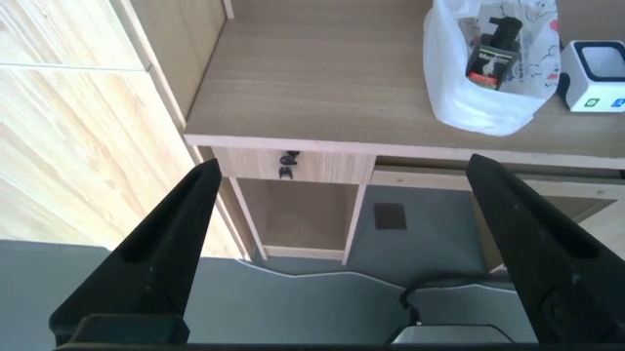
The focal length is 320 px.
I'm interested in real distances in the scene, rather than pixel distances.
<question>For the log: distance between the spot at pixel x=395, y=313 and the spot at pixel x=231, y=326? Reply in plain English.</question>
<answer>They're about 53.3cm apart.</answer>
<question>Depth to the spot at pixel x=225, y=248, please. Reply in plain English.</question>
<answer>It's roughly 99.1cm from the lens.</answer>
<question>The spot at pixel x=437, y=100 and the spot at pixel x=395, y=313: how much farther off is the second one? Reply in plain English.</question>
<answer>That's about 55.5cm.</answer>
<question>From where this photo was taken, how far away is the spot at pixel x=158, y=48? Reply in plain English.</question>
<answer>Depth: 44.3cm.</answer>
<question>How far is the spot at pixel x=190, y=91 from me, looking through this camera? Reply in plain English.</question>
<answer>It's about 55.6cm away.</answer>
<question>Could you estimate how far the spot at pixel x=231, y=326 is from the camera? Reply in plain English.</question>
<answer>About 104.1cm.</answer>
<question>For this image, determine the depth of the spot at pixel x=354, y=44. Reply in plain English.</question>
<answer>Roughly 65.7cm.</answer>
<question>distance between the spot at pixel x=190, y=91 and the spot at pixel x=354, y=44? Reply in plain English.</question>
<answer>33.4cm</answer>
